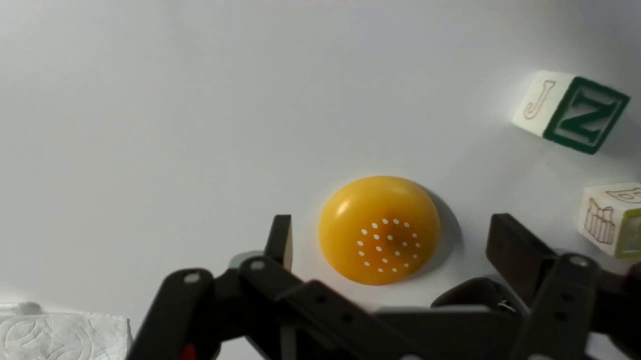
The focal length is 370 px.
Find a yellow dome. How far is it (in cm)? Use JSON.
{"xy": [379, 226], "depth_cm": 20.1}
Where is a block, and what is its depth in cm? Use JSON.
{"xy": [571, 109], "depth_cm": 16.4}
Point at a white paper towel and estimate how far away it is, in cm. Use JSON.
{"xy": [47, 336], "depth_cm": 25.0}
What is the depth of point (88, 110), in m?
0.195
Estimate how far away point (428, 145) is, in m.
0.201
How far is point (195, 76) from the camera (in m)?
0.189
